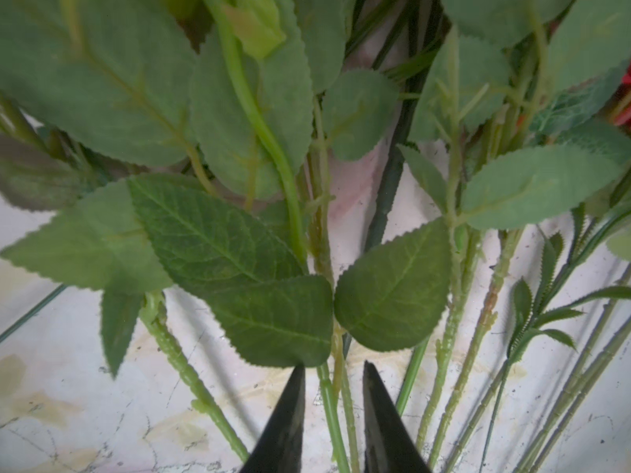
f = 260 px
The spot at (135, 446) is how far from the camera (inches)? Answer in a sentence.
Its depth is about 5.5 in.
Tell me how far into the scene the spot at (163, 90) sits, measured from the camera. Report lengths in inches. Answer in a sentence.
I'd estimate 2.7 in.
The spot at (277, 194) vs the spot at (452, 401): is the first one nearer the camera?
Yes.
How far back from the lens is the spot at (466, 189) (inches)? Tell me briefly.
Estimated at 3.4 in.
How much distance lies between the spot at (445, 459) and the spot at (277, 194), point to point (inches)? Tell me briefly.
Somewhere around 8.9 in.
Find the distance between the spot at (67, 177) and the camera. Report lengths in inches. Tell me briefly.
3.3 in.
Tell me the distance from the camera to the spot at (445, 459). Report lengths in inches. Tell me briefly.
Maybe 7.6 in.
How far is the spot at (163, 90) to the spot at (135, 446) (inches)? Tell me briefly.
About 6.2 in apart.
